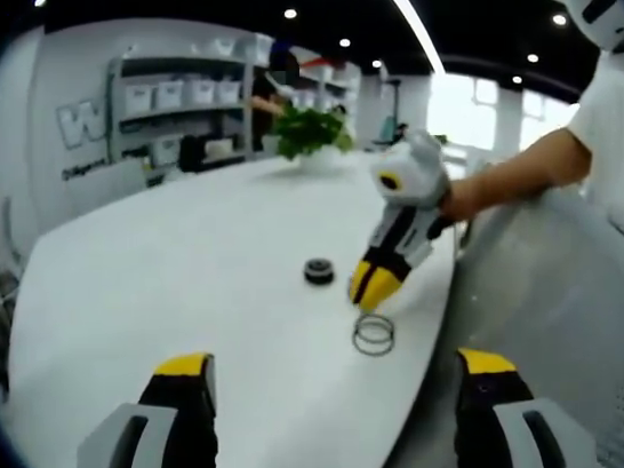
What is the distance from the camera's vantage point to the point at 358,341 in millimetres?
236

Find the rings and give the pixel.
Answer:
[376, 332]

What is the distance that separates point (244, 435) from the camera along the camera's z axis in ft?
0.461

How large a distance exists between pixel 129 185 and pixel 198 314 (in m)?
1.103

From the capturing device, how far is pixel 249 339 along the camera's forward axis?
0.240 m

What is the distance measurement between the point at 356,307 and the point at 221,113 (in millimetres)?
3113

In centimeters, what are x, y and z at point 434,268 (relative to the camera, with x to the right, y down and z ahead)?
(19.8, 5.5, 35.6)

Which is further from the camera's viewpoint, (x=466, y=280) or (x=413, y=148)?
(x=466, y=280)

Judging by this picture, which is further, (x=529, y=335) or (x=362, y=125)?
(x=362, y=125)

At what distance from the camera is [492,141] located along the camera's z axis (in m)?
3.733

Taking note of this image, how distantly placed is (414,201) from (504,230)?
194 millimetres

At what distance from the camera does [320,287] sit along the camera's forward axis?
323mm

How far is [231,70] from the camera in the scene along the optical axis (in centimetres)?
222.7

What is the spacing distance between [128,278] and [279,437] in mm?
353

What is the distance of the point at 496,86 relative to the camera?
324.3cm

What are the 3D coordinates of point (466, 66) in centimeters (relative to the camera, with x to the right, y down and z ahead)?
(318.8, -362.6, 348.8)

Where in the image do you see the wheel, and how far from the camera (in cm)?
(320,271), 32.6 cm

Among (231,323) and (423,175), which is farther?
(231,323)

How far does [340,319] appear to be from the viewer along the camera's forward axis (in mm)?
267
